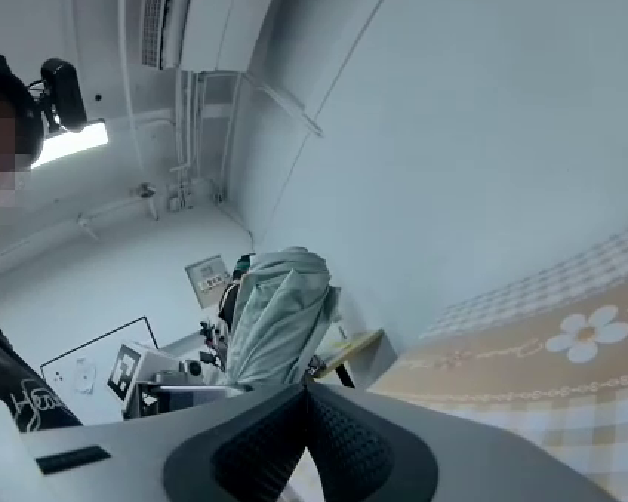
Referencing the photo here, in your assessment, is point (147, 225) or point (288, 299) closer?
point (288, 299)

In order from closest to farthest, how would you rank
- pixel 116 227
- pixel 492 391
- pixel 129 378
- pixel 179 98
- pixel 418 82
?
pixel 129 378 → pixel 492 391 → pixel 418 82 → pixel 179 98 → pixel 116 227

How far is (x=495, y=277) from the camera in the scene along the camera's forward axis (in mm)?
832

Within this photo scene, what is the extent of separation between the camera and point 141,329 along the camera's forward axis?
1531mm

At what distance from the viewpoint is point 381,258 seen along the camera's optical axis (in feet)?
4.359

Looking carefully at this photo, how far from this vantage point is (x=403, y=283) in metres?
1.254

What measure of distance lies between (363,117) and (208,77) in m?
1.628

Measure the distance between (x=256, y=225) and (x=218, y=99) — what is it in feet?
4.481

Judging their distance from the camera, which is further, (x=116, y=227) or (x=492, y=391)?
(x=116, y=227)

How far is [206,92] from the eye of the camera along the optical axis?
70.40 inches

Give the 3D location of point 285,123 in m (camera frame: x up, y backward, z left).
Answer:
(0.970, -1.591, 0.211)

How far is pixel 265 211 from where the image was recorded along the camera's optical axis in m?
2.229

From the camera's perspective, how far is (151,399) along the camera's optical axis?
0.158 meters

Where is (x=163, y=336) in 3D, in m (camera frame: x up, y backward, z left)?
(-0.836, -1.873, 1.511)

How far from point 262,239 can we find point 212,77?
1720 millimetres

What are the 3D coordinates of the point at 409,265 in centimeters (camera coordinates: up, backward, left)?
(-7.6, -119.2, -53.2)

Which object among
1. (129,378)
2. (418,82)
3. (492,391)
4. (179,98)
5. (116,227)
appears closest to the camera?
(129,378)

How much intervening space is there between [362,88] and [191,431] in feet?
4.582

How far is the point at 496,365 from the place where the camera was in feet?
1.275

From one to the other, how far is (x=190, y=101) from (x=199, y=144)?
472 millimetres

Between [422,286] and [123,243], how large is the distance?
2.929m

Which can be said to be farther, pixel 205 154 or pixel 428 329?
pixel 205 154

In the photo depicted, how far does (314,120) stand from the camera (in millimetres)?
1381
